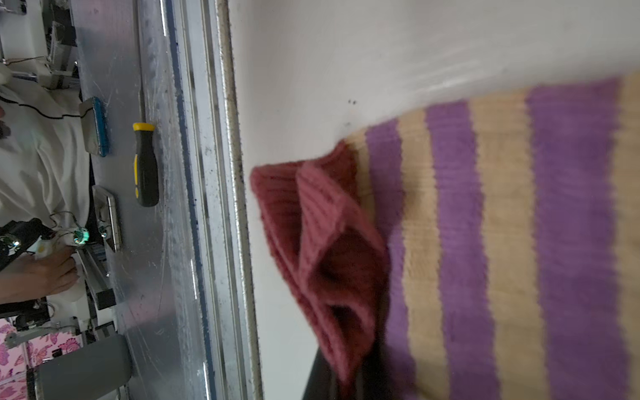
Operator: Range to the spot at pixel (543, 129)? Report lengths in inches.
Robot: From where the picture was taken, the spot at pixel (543, 129) is about 2 inches away.
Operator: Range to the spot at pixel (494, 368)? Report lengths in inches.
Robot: From where the picture was taken, the spot at pixel (494, 368) is about 3 inches away.
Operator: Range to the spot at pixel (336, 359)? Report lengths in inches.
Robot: From where the picture was taken, the spot at pixel (336, 359) is about 3 inches away.
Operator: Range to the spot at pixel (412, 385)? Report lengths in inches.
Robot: From where the picture was taken, the spot at pixel (412, 385) is about 3 inches away.
